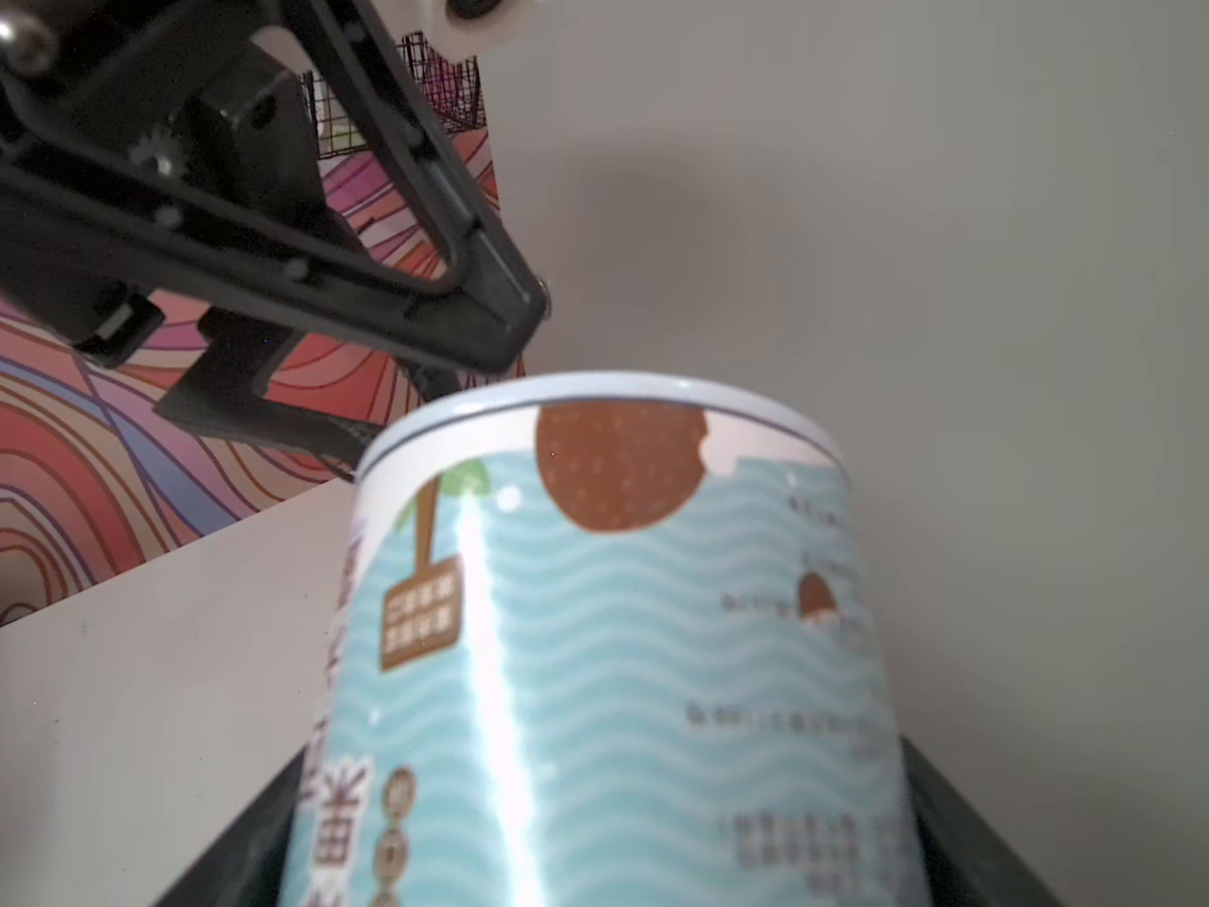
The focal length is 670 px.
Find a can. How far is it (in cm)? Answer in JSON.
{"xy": [602, 774], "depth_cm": 5.8}
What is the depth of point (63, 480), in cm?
52.9
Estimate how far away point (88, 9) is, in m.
0.086
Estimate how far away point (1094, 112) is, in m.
0.152
